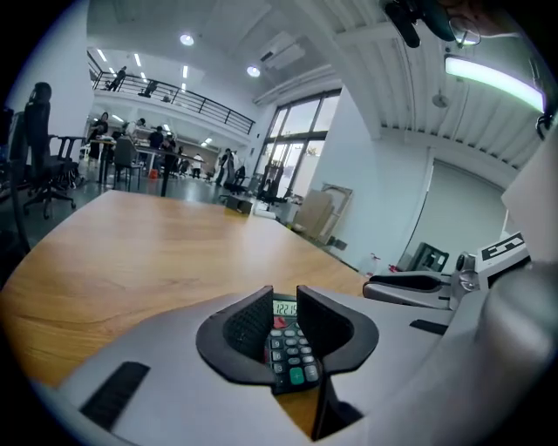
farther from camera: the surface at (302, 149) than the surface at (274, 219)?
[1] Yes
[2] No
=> [1] Yes
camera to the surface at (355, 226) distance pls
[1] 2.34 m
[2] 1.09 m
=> [1] 2.34 m
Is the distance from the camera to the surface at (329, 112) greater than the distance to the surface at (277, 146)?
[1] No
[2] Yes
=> [1] No
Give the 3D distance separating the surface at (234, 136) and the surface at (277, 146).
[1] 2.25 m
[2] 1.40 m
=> [1] 2.25 m
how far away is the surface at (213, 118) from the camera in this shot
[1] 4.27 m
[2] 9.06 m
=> [1] 4.27 m
